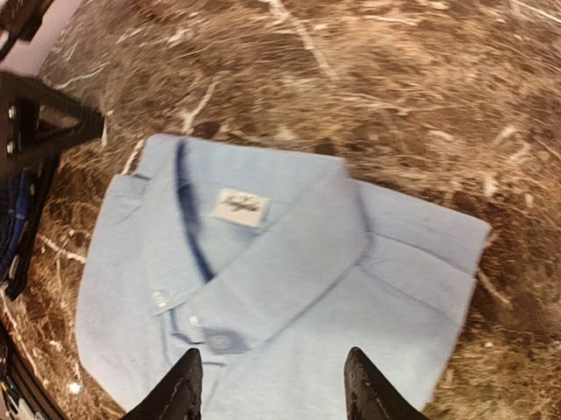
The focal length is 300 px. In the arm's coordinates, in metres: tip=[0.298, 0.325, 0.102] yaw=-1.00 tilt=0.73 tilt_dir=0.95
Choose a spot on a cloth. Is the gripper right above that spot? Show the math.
Cloth: at (351, 262)
Spot straight below the gripper: (314, 327)
Gap right in the image ≈ 0.022 m
Gap up in the image ≈ 0.037 m
Image right, in the arm's axes = (cos(yaw), sin(yaw)) = (cos(-1.00), sin(-1.00)) = (0.540, -0.841)
Image up, in the arm's axes = (-sin(yaw), cos(yaw)) = (0.841, 0.540)
Move = gap right · image right + gap up · image up = 0.022 · (0.540, -0.841) + 0.037 · (0.841, 0.540) = (0.043, 0.001) m
Goal = tip + move = (0.298, 0.325) + (0.043, 0.001) = (0.341, 0.326) m
Distance to move = √(0.043² + 0.001²) = 0.043 m
Lined up (within 0.02 m)? 0.043 ≥ 0.02, so no
